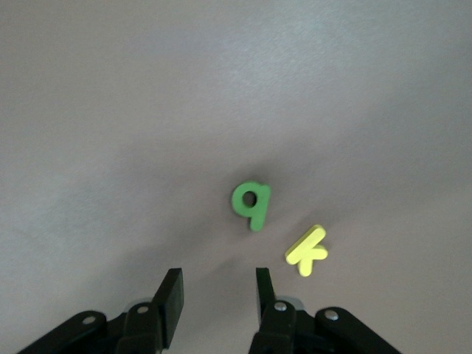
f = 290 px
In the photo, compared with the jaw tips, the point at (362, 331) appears lower.
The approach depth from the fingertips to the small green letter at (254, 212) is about 3.4 centimeters.
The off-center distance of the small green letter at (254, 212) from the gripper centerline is 2.3 centimeters to the right.
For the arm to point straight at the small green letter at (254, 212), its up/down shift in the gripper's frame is 3.3 centimeters up.
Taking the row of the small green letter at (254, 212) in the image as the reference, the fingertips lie below it.
